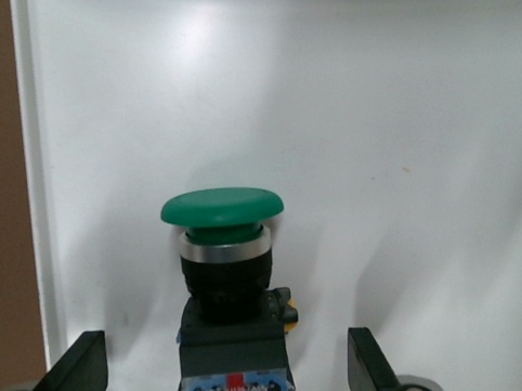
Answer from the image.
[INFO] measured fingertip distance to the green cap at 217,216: 70 mm.
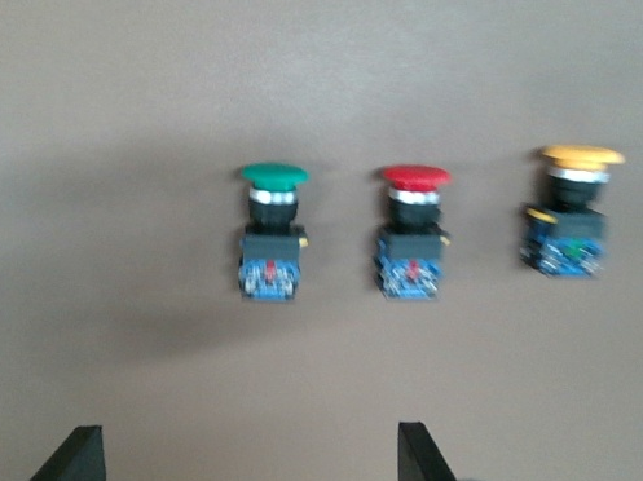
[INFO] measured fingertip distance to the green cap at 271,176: 152 mm.
